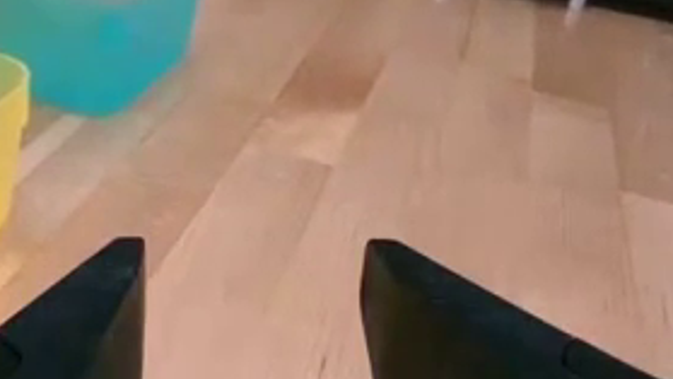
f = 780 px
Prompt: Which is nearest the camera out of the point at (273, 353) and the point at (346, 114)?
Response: The point at (273, 353) is in front.

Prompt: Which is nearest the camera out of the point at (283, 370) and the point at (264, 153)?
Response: The point at (283, 370) is in front.

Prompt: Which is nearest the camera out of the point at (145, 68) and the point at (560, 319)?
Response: The point at (560, 319) is in front.

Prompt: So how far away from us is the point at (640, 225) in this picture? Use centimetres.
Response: 41.4 cm.

